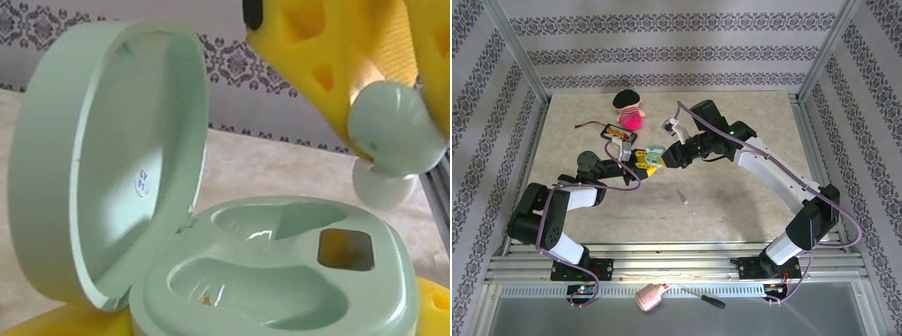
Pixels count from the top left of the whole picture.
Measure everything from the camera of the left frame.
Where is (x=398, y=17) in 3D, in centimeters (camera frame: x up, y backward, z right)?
(3.7, -12.4, 4.3)

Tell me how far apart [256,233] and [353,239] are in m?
0.018

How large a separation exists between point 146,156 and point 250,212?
0.071ft

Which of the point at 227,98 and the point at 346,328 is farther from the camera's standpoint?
the point at 227,98

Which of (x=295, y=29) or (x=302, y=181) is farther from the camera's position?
(x=302, y=181)

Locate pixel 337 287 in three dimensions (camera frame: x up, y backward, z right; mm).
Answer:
(-16, -71, 15)

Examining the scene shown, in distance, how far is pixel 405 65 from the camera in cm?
12.0

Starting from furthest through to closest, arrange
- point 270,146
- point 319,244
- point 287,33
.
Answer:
point 270,146 > point 287,33 > point 319,244

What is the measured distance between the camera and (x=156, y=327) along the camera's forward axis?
6.7cm

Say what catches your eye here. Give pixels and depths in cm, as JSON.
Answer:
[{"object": "open mint charging case", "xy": [279, 318], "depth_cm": 7.1}, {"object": "pale green earbud", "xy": [398, 130], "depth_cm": 8.8}]

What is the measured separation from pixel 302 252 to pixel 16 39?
32.74 inches

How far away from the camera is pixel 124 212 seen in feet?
0.299

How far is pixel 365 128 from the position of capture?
0.092 meters

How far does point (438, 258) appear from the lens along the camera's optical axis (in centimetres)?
51.3

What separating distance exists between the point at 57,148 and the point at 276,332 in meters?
0.032

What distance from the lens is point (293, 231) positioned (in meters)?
0.097

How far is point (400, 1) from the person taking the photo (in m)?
0.128

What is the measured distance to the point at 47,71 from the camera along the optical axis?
0.064m
